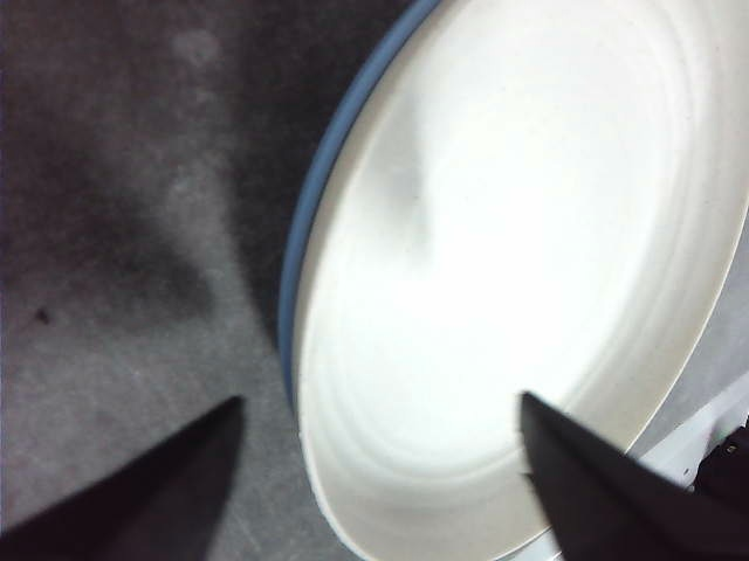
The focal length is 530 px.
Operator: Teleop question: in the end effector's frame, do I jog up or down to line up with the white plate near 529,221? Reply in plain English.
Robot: For pointing at the white plate near 529,221, the required vertical shift in the gripper's own frame is up.
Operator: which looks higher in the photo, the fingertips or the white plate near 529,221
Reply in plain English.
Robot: The white plate near 529,221 is higher in the photo.
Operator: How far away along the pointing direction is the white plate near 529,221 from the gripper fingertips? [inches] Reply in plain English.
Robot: Counting only the direction the gripper points, the white plate near 529,221 is ahead of the jaw tips by 2.8 in.
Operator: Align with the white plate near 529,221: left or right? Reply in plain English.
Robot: Aligning the TCP with the white plate near 529,221 requires a shift to the right.
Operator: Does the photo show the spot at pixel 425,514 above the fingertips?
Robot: No.
